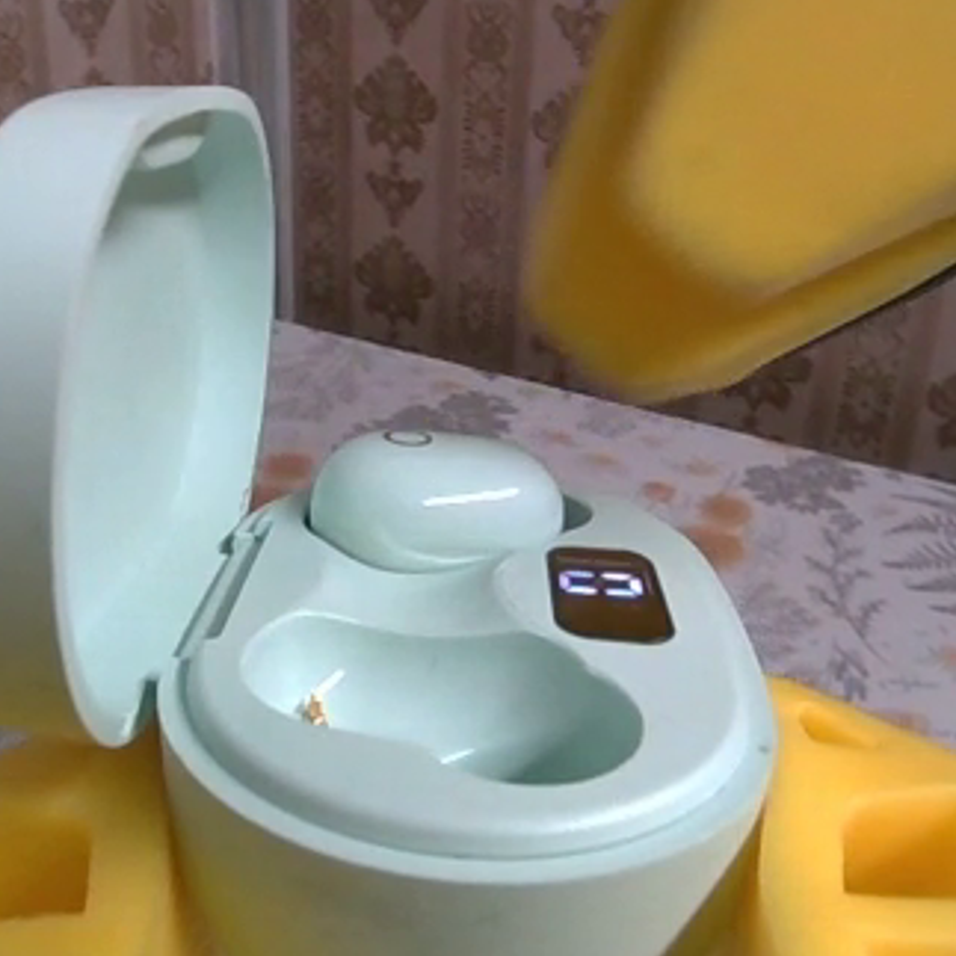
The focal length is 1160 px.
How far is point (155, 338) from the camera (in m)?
0.093
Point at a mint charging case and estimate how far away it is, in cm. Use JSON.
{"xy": [466, 803], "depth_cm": 5.9}
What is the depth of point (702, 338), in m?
0.110
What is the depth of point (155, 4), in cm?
78.5
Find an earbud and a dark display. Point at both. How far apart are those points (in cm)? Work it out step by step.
Earbud: at (412, 501), depth: about 9.0 cm
Dark display: at (602, 590), depth: about 8.4 cm
Gap across the image: about 1.5 cm
Depth gap = 9.0 - 8.4 = 0.6 cm
Straight-line distance = sqrt(gap across the image^2 + depth gap^2) = sqrt(1.5^2 + 0.6^2) = 1.6 cm
